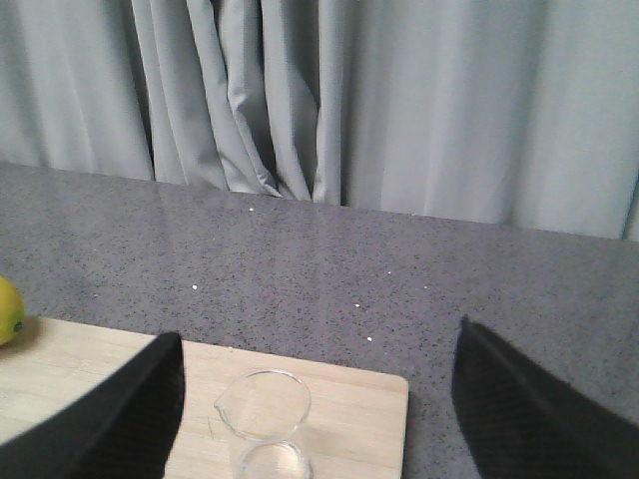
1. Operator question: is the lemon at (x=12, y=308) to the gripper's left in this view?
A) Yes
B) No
A) Yes
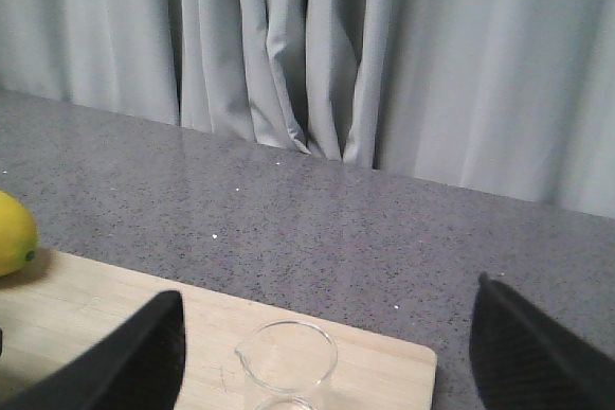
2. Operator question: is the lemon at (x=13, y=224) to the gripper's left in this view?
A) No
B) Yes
B) Yes
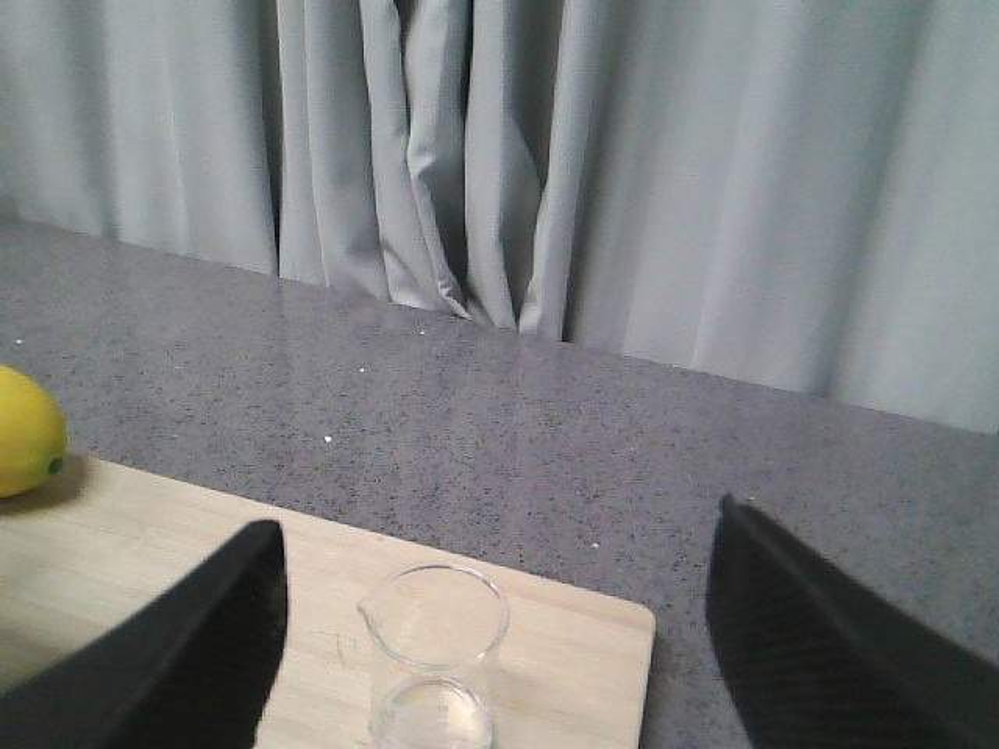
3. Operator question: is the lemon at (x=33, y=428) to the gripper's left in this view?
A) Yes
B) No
A) Yes
